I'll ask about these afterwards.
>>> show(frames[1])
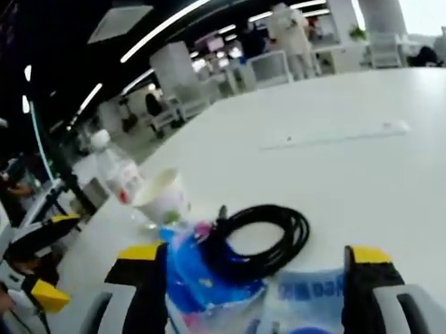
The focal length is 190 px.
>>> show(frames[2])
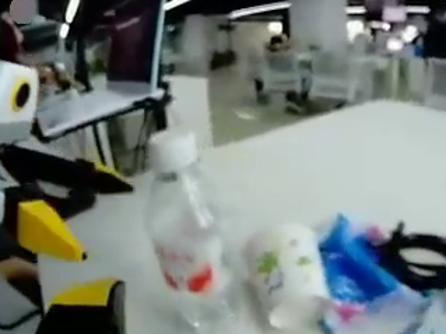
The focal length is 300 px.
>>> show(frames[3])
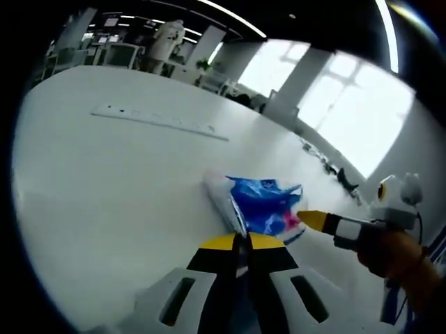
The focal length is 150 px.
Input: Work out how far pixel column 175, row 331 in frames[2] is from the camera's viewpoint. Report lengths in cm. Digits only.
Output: 24.5
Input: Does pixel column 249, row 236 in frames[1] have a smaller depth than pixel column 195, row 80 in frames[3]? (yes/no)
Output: Yes.
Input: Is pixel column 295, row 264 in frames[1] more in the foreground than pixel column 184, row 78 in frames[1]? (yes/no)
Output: Yes.
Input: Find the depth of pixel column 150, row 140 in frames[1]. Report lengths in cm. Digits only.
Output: 440.4
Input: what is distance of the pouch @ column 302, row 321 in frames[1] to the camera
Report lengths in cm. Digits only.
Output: 10.3
